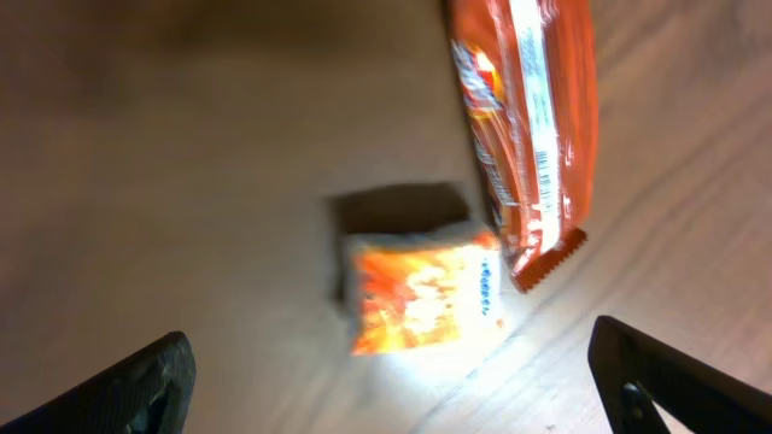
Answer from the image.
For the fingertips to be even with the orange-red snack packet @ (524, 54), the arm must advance 10 cm.
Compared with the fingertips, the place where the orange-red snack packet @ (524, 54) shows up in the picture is higher.
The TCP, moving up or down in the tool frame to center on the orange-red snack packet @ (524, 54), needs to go 6 cm up.
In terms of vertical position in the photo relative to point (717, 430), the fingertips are further up.
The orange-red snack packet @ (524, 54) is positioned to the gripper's right.
